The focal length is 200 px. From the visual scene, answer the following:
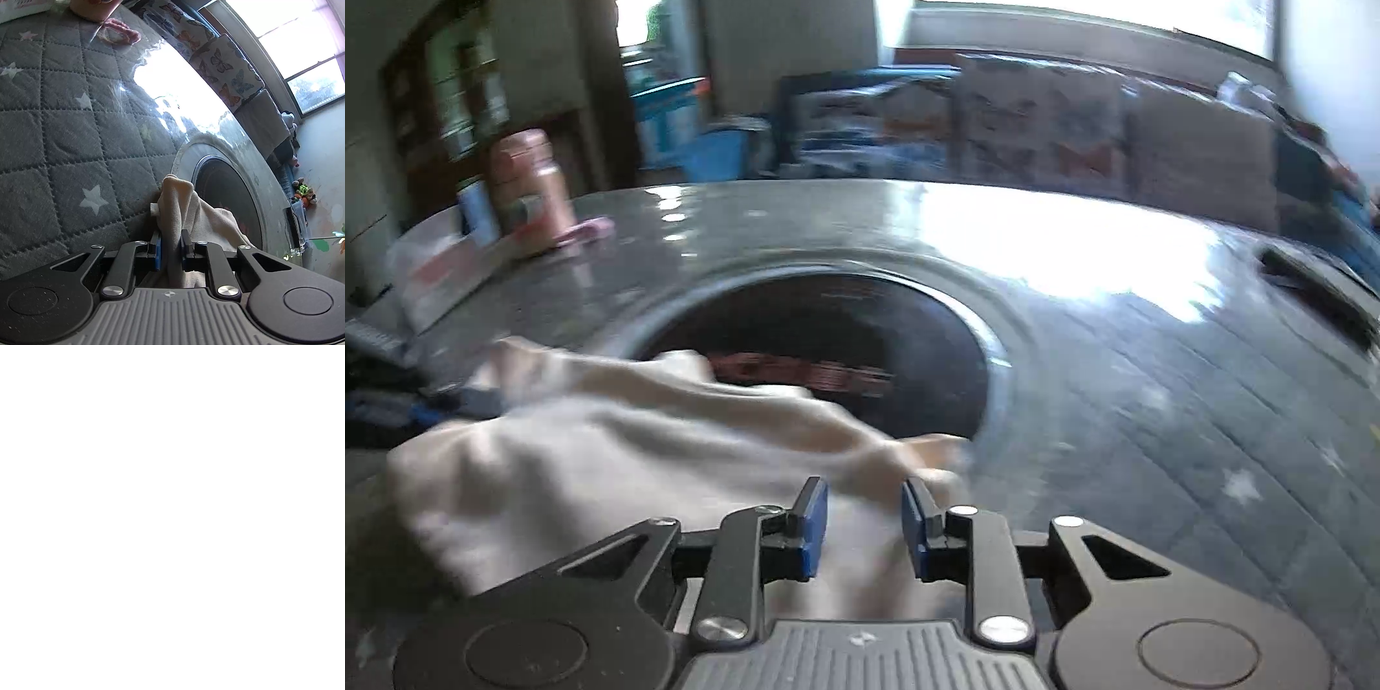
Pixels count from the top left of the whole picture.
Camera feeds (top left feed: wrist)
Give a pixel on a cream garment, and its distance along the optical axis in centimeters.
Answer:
(182,212), 16.7 centimeters

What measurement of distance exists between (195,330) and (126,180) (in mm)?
152

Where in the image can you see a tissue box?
(10, 10)

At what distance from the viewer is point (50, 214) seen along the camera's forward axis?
0.380ft

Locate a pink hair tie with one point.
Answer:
[121, 32]

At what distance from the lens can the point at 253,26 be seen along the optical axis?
1.852 m

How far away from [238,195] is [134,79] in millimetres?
270

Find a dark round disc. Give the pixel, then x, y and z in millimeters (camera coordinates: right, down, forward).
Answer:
[227, 190], at (95, 31, 329)

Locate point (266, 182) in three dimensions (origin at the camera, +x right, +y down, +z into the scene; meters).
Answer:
(0.285, 0.027, 0.548)

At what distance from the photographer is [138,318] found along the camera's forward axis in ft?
0.143

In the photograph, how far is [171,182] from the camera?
0.166 metres

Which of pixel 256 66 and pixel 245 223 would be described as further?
pixel 256 66

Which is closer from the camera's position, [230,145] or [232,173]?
[232,173]

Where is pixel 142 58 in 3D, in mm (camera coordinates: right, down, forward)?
(-51, -195, 295)

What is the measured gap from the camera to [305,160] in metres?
2.105

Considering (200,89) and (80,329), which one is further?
(200,89)

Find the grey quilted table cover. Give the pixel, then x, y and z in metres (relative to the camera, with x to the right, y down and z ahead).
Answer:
[36, 138], at (-0.107, -0.029, 0.127)

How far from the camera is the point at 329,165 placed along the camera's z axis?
1.779 m

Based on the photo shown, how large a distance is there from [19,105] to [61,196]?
88mm

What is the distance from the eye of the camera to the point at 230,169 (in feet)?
1.238

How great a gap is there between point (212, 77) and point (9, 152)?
1.694 metres

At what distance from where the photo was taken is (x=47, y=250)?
0.341 ft
